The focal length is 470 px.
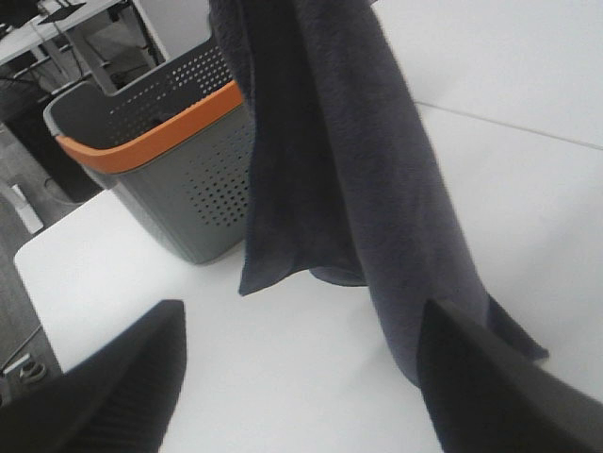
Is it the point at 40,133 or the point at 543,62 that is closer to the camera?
the point at 543,62

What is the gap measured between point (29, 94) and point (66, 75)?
0.204m

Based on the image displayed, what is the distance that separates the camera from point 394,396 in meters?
0.412

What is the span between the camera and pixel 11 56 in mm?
1977

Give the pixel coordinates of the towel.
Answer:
[349, 160]

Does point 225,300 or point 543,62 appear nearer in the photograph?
point 225,300

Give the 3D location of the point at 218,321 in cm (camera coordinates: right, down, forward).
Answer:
(-9.5, 12.7, 53.9)

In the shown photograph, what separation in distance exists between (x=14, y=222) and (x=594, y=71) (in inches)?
96.55

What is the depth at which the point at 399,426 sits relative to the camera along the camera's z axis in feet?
1.288

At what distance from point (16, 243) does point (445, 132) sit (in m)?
2.125

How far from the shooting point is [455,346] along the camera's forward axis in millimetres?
96

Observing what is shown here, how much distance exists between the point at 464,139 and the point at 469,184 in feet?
0.313

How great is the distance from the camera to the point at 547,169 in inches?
22.01

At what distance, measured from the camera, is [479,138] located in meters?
0.639

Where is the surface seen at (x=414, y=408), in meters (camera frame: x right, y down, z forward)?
(0.094, 0.166, 0.399)

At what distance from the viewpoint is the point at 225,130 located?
1.674ft

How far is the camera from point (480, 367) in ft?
0.283

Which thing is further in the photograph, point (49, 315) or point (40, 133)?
point (40, 133)
